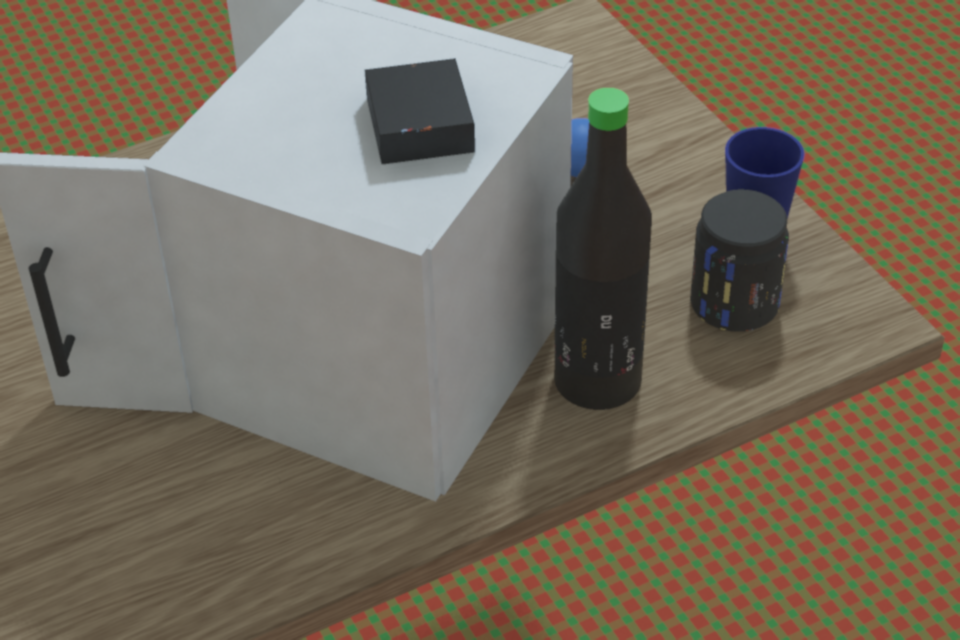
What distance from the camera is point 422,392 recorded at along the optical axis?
53.13 inches

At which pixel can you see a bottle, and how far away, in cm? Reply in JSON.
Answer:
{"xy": [602, 267], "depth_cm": 138.8}

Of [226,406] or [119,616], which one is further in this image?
[226,406]

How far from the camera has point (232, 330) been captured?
1410 mm

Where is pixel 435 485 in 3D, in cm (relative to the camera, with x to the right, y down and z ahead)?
(-3.6, 13.3, 142.4)

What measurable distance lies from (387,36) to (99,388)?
385mm

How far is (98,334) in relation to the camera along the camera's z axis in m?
1.45

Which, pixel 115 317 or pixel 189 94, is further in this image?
pixel 189 94

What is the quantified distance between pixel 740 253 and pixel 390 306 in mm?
353

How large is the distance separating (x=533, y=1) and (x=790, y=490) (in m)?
1.26

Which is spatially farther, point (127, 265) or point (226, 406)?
point (226, 406)

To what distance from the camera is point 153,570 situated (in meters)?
1.39

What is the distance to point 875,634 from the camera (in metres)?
2.32

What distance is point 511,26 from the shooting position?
1905mm

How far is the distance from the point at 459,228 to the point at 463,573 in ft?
3.91

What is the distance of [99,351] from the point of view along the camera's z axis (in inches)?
57.67

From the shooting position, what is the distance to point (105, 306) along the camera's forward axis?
1.43 m

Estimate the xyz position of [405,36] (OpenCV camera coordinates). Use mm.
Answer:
(-60, -230, 1435)
